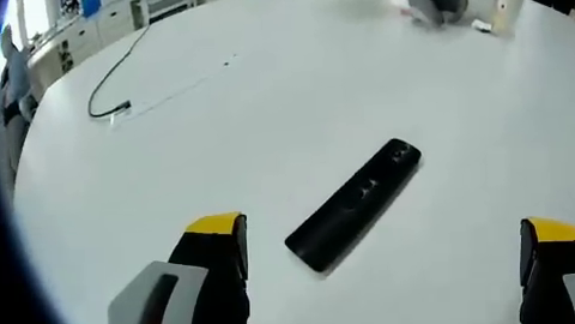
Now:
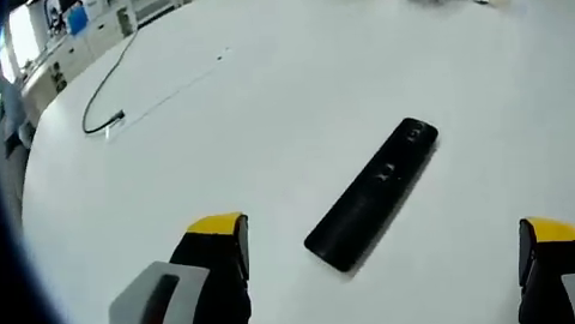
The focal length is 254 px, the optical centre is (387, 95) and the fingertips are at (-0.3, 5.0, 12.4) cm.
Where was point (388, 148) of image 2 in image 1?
[373, 165]
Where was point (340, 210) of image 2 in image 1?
[322, 217]
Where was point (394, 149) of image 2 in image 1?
[378, 167]
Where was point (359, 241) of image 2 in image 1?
[338, 246]
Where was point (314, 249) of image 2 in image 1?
[294, 248]
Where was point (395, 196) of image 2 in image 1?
[375, 208]
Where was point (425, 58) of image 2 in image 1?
[421, 81]
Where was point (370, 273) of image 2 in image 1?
[345, 276]
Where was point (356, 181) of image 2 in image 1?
[339, 192]
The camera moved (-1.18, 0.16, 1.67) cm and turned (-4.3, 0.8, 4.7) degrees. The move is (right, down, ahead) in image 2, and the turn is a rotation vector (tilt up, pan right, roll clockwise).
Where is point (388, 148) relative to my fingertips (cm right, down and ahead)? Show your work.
Same point in image 1: (373, 165)
Lens distortion: too large to triangulate
Depth by eye ~ 21.5 cm
Right of the camera = (x - centre x) * depth / focal length = (388 - 387) * 21.5 / 254 = 0.1 cm
Down from the camera = (y - centre y) * depth / focal length = (148 - 95) * 21.5 / 254 = 4.5 cm
Offset = (right, down, depth) - fingertips = (0.1, 4.5, 21.5) - (-0.3, 5.0, 12.4) = (0.4, -0.5, 9.1) cm
Is that point where the fingertips would close? no
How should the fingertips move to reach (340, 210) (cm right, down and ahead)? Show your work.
Same point in image 1: (322, 217)
Lens distortion: too large to triangulate
Depth by eye ~ 16.8 cm
Right of the camera ~ -3.4 cm
Down from the camera ~ 8.3 cm
Offset = (right, down, depth) - fingertips = (-3.4, 8.3, 16.8) - (-0.3, 5.0, 12.4) = (-3.1, 3.3, 4.4) cm
Is that point where the fingertips would close? no
